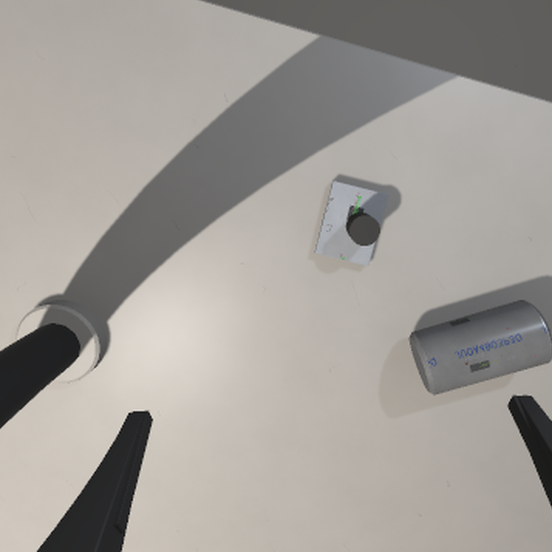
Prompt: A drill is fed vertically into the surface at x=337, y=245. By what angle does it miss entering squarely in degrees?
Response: 0

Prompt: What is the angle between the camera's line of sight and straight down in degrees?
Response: 14

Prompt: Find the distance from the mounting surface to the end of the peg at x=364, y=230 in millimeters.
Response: 37

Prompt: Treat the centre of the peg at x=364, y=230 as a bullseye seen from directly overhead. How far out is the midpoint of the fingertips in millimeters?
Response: 49

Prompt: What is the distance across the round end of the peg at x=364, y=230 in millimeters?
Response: 28

